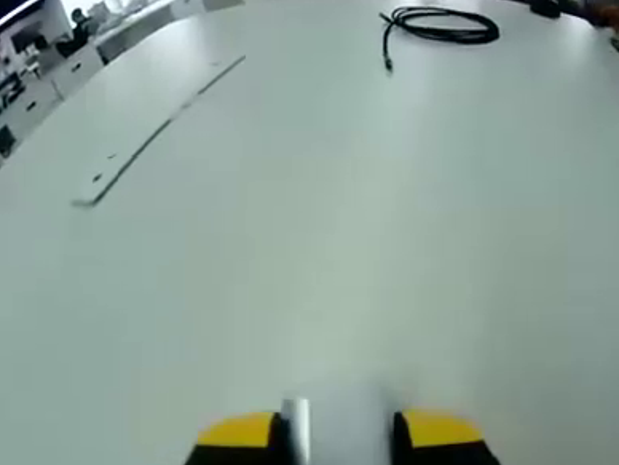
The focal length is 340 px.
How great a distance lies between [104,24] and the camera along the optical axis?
299.8 centimetres

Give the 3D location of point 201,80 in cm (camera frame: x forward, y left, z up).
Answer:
(39.7, 14.4, 20.1)

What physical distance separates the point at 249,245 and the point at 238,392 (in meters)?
0.09

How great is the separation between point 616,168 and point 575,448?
21.0 cm

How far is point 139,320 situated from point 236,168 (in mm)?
130

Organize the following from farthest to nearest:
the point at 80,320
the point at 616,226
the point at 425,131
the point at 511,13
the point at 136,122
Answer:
1. the point at 511,13
2. the point at 136,122
3. the point at 425,131
4. the point at 80,320
5. the point at 616,226

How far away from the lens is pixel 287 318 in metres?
0.16

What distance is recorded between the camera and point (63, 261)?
0.774 ft

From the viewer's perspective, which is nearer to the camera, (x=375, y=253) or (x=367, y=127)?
(x=375, y=253)

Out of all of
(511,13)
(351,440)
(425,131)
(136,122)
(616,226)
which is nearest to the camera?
(351,440)

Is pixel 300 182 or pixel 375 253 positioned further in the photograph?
pixel 300 182

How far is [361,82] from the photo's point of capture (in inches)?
11.82

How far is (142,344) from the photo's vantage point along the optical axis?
0.553 feet

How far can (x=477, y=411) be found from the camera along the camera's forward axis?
113mm

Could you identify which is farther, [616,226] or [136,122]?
[136,122]

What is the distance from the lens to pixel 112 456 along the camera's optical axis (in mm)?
128

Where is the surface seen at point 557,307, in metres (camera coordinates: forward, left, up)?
(0.131, -0.123, -0.035)

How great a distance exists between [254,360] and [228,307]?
0.112 ft

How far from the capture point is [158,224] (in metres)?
0.23

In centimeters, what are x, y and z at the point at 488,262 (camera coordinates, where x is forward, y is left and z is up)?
(15.6, -9.2, -1.5)

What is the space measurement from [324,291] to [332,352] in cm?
3.3

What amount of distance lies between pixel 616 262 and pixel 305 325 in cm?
18.4

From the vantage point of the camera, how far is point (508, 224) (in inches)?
6.60
